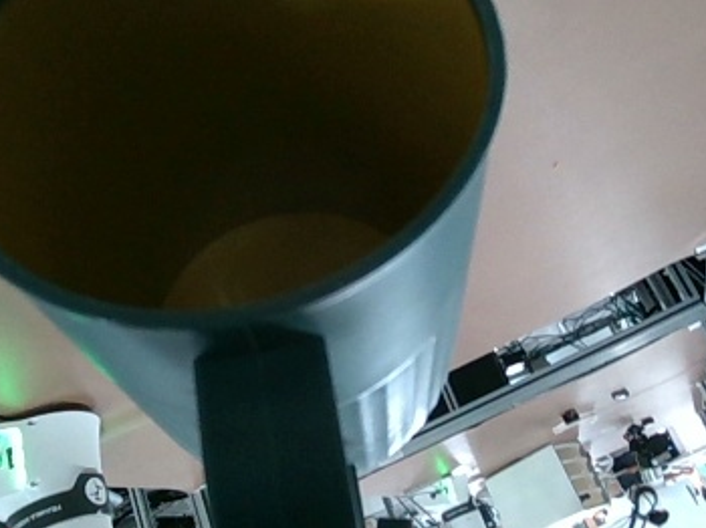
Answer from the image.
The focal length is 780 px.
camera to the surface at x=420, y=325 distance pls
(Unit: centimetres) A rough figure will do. 12
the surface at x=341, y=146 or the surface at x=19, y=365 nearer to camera surface at x=341, y=146
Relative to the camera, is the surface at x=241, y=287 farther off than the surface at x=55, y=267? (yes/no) yes
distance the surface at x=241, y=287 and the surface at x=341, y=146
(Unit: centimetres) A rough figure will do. 4
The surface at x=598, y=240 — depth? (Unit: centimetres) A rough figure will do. 123
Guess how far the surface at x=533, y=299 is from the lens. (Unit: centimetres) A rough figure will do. 138
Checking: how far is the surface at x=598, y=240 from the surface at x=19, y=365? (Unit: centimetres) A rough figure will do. 85
